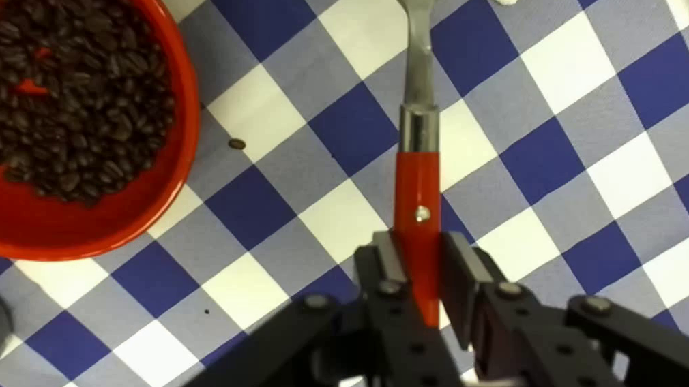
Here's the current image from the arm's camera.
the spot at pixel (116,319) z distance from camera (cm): 32.5
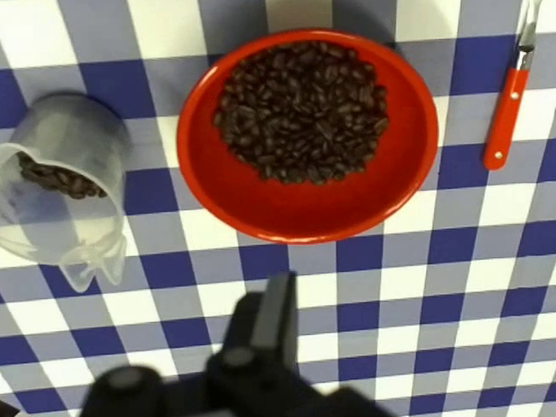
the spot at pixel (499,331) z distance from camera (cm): 61.7
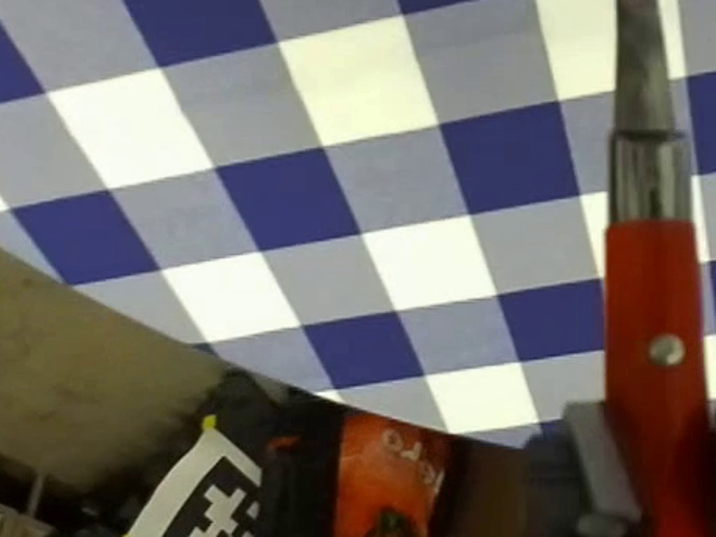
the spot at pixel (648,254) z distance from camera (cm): 16.3
